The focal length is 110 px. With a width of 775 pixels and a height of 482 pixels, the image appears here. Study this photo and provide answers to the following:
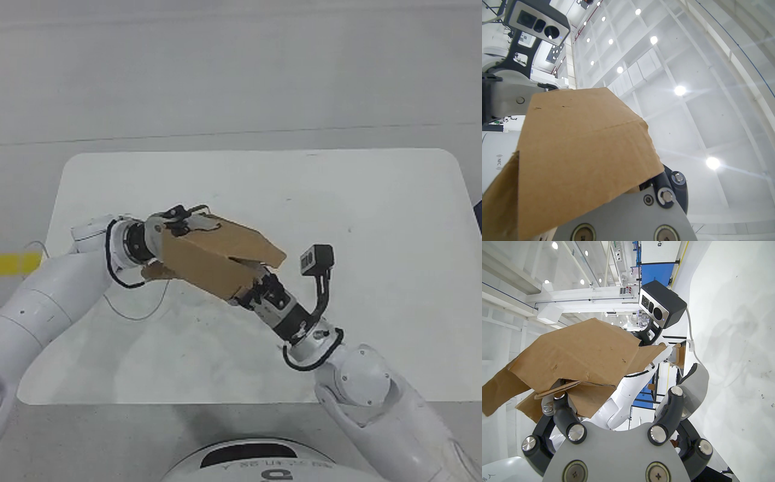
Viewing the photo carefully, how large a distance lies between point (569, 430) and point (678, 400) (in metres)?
0.074

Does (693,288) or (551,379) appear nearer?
(551,379)

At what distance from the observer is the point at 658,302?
13.8 cm

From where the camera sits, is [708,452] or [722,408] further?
[722,408]

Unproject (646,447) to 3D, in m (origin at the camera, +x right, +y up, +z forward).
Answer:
(0.012, -0.044, 0.053)

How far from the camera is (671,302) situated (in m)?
0.135

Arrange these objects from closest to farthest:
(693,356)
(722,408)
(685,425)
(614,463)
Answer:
(614,463) < (685,425) < (722,408) < (693,356)

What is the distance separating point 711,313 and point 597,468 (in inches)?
16.43

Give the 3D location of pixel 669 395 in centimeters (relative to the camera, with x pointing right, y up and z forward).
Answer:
(3.6, -2.8, 8.3)

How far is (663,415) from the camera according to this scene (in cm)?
7.0

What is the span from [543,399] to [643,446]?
0.084 m

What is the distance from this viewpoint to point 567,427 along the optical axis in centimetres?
6.4

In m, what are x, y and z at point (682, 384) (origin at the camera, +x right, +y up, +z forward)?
(0.052, -0.022, 0.092)

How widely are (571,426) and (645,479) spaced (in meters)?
0.046

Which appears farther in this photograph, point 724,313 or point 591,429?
point 724,313

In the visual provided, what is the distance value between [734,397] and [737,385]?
0.026 meters

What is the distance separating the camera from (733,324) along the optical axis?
0.719ft

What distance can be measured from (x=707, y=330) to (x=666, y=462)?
399 mm

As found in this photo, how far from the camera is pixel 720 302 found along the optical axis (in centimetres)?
26.3

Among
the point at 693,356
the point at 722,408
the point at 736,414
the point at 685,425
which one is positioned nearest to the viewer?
the point at 685,425

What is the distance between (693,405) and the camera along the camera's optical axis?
0.280 ft

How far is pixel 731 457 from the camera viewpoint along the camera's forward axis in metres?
0.186

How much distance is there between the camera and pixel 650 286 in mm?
149
